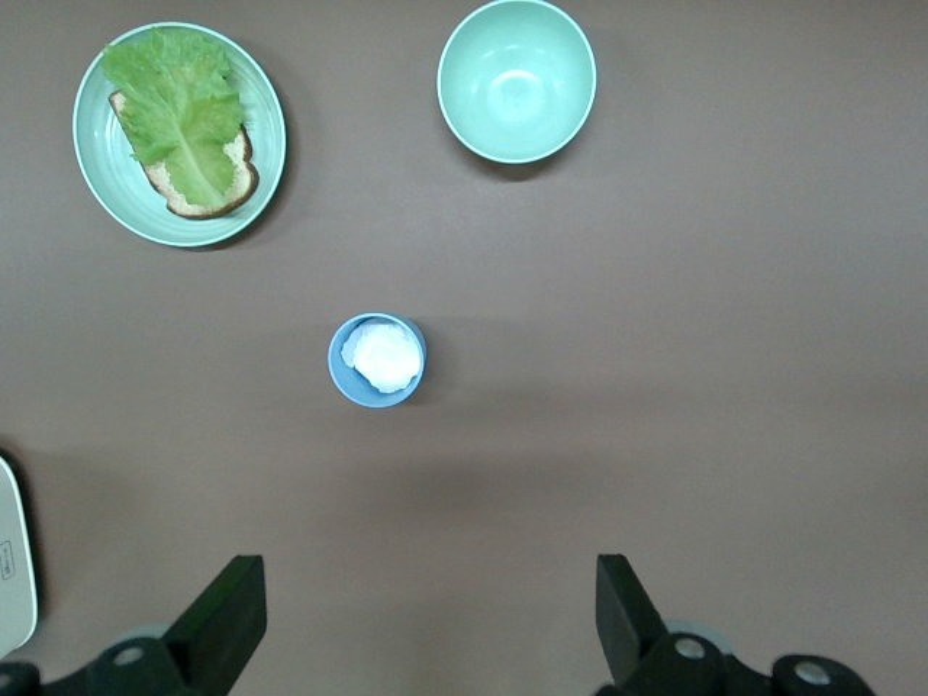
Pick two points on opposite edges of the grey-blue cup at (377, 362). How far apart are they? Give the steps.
Actual span ≈ 8.5 cm
Edges: (377, 312), (377, 406)
Apparent span = 406 - 312 = 94 px
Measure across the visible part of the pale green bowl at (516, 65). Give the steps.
Actual span ≈ 13.5 cm
Edges: (437, 81), (595, 81)
Apparent span = 595 - 437 = 158 px
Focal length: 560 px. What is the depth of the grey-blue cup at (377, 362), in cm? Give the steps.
Depth = focal length * actual span / apparent span = 560 * 8.5 / 94 = 50.6 cm
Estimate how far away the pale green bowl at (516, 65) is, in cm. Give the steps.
Depth = focal length * actual span / apparent span = 560 * 13.5 / 158 = 47.8 cm
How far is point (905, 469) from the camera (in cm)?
56.6
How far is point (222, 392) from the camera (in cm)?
57.4
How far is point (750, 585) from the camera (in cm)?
58.9
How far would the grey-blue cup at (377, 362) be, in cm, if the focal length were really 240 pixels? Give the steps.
Depth = focal length * actual span / apparent span = 240 * 8.5 / 94 = 21.7 cm
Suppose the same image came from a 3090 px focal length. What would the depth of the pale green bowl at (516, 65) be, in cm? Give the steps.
Depth = focal length * actual span / apparent span = 3090 * 13.5 / 158 = 264.0 cm
